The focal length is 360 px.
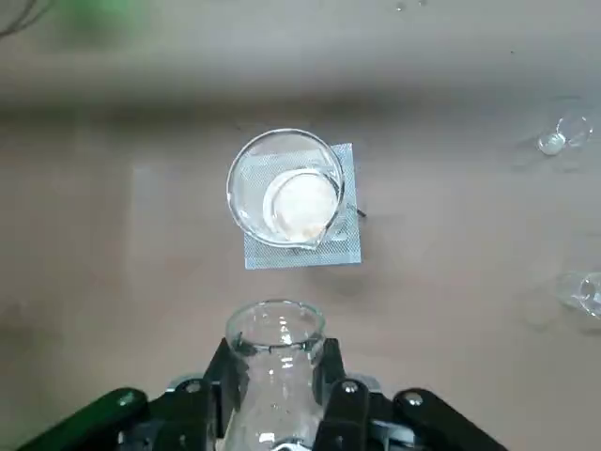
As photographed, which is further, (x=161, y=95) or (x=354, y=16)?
(x=161, y=95)

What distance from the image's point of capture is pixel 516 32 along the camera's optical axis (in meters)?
0.491

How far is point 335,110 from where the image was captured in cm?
52.6

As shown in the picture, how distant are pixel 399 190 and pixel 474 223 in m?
0.108

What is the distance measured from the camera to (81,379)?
56.6cm

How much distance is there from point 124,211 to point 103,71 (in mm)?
239

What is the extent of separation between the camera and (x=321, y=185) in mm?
386

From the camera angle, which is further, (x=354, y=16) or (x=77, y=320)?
(x=77, y=320)

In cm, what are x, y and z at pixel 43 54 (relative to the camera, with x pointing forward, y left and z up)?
(61.9, 44.3, 29.5)

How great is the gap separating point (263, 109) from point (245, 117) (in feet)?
0.098

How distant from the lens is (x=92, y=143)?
0.591m

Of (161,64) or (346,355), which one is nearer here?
(346,355)

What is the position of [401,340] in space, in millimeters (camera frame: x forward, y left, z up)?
(490, -135, -154)

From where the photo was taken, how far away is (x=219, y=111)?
1.829ft

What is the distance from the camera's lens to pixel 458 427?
0.089 meters

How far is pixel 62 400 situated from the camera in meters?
0.568

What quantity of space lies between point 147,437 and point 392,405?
0.217 feet
